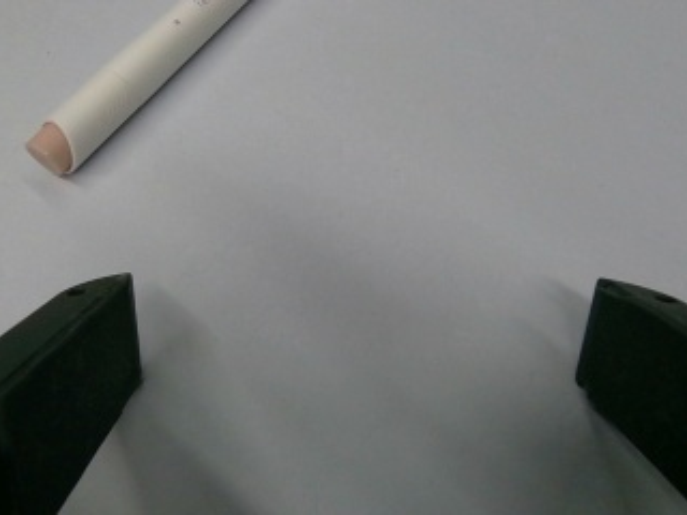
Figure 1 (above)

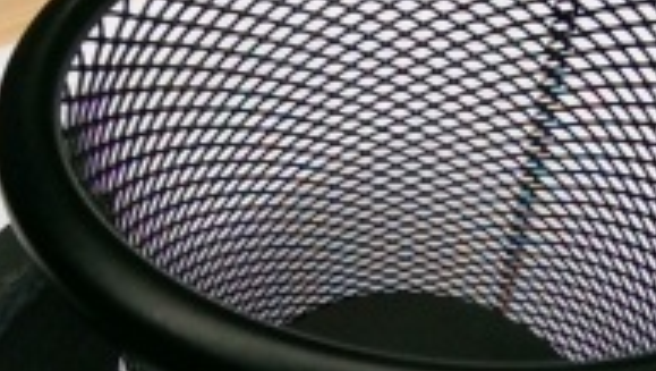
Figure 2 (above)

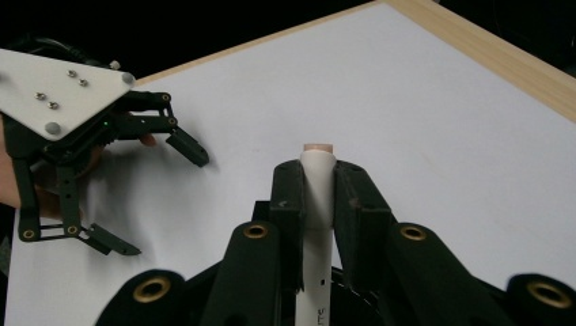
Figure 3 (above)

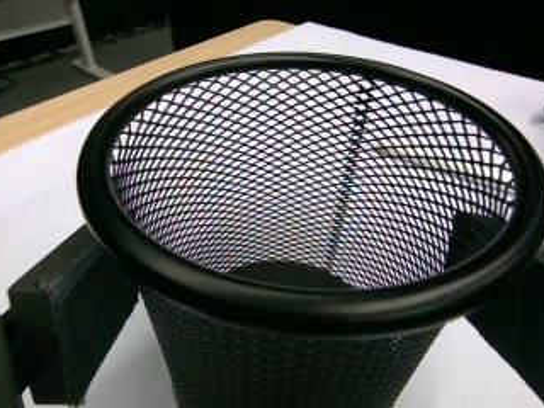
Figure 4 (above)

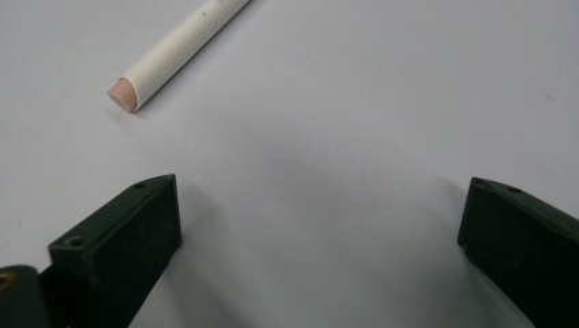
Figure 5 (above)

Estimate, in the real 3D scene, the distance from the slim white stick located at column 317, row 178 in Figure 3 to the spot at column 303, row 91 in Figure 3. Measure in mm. 253 millimeters
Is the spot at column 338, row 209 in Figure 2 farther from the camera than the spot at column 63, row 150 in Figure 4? no
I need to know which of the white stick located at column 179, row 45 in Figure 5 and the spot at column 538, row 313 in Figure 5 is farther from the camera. the white stick located at column 179, row 45 in Figure 5
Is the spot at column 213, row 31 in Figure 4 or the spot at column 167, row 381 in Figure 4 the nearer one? the spot at column 167, row 381 in Figure 4
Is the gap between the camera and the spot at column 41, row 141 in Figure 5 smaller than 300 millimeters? yes
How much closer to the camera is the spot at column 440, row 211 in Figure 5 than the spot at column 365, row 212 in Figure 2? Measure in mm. 52 millimeters
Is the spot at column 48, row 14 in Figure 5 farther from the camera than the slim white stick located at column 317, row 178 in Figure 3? yes
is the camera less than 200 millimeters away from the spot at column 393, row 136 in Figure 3 no
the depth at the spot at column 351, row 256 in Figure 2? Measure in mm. 160 millimeters
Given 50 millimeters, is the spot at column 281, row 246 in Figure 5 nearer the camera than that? no
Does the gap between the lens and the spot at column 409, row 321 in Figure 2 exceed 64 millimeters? yes
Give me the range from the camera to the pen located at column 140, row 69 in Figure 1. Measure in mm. 120 millimeters
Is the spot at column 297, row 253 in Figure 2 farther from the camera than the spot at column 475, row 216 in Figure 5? yes
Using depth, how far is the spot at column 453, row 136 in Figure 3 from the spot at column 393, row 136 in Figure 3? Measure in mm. 56 millimeters
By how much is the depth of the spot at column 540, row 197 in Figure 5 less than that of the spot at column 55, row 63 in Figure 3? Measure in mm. 62 millimeters
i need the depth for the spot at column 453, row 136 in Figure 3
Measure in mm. 281 millimeters
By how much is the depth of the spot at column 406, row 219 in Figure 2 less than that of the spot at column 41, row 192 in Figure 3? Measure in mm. 55 millimeters
